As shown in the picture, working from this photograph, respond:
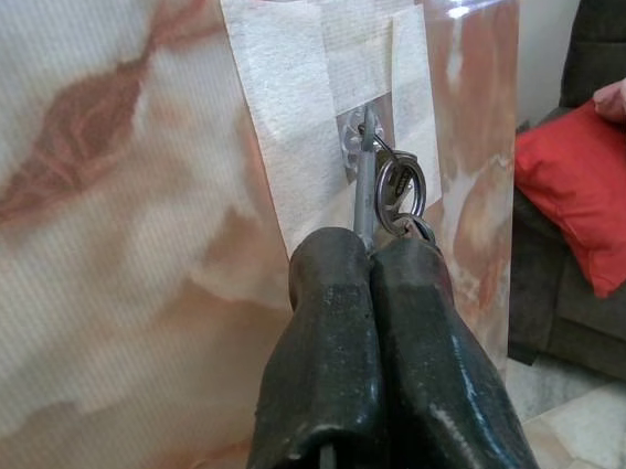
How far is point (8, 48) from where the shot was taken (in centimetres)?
8.3

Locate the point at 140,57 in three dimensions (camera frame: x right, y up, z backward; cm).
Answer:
(-3.8, 3.9, -10.1)

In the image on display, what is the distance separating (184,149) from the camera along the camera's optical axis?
0.112 metres

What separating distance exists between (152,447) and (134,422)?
0.037 ft

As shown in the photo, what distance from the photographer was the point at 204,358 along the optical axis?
0.422ft

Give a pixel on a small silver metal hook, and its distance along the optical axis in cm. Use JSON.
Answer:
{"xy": [364, 128], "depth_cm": 15.5}

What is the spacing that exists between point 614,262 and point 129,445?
912 mm

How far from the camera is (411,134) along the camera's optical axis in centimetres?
18.7

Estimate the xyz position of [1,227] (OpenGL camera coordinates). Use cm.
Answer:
(-6.0, 0.1, -8.8)

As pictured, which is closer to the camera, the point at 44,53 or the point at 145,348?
the point at 44,53

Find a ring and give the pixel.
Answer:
(398, 189)

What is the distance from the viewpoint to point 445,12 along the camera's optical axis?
0.625 ft

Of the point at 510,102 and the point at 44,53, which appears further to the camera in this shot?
the point at 510,102

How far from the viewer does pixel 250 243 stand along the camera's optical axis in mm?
133

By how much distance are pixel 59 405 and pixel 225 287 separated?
4.8 cm

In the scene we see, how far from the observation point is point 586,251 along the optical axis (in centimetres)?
82.2

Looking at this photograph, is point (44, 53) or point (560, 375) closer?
point (44, 53)

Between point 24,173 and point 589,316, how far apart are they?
104.2 centimetres

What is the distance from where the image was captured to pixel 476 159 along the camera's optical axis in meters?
0.243
